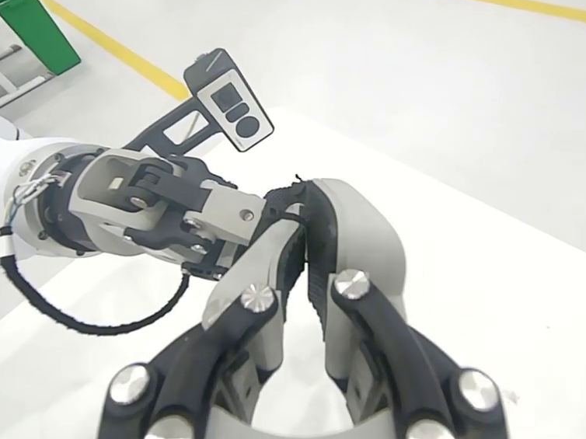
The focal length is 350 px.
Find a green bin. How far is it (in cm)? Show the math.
Pixel: (15, 1)
Edges: (20, 38), (48, 12)
Span in pixels = sqrt((48 - 20)^2 + (38 - 12)^2) = 38 px
Real span: about 23.2 cm
Depth = focal length * real span / span in pixels = 350 * 23.2 / 38 = 213.7 cm
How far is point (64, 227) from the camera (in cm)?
20.1
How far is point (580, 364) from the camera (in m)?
0.326
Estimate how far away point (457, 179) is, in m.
1.286
